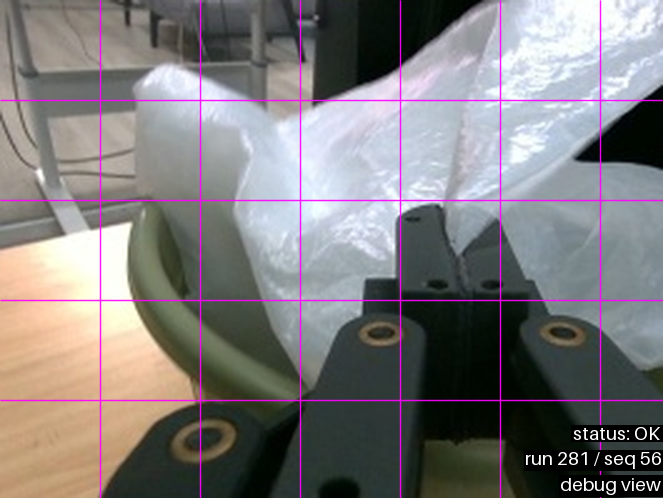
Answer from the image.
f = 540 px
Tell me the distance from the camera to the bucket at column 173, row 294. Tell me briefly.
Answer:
Maybe 156 mm.
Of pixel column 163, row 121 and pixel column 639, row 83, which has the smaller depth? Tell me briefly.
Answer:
pixel column 639, row 83
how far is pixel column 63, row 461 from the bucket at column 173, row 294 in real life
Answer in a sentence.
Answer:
My estimate is 239 mm.
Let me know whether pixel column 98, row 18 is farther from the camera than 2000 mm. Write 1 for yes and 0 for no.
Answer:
1
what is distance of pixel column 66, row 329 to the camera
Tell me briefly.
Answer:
Maybe 435 mm.
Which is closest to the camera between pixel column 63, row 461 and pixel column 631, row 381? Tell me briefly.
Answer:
Closer: pixel column 631, row 381
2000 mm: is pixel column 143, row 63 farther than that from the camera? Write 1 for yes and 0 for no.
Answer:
1
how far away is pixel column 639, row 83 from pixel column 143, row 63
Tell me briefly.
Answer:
Roughly 3540 mm in a straight line.
